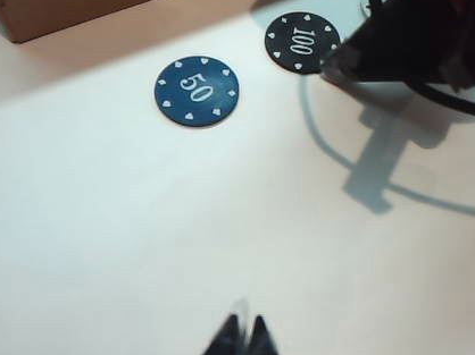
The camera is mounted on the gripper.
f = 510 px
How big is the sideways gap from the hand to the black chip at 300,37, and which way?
The off-center distance of the black chip at 300,37 from the gripper centerline is 1.1 cm to the right.
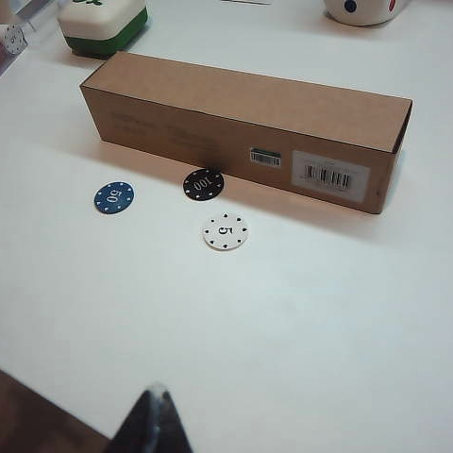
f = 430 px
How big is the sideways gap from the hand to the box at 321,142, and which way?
The off-center distance of the box at 321,142 from the gripper centerline is 9.8 cm to the right.
